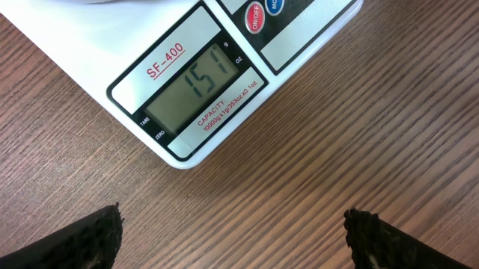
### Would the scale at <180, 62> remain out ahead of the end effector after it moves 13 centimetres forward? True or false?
False.

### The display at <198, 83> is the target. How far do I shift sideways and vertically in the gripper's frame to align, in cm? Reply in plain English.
The sideways and vertical offset from the gripper's axis to the display at <198, 83> is 2.2 centimetres to the left and 4.0 centimetres up.

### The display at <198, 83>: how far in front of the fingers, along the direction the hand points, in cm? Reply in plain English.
The axial distance from the jaws to the display at <198, 83> is 5.8 centimetres.

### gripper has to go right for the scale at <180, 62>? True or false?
False.

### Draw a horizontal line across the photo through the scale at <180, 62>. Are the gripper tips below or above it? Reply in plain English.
The gripper tips appear below the scale at <180, 62> in the photo.

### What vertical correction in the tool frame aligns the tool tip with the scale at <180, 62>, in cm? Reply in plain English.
In the end effector's frame, the vertical correction needed to align with the scale at <180, 62> is 5.1 centimetres up.

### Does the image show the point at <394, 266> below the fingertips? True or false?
True.

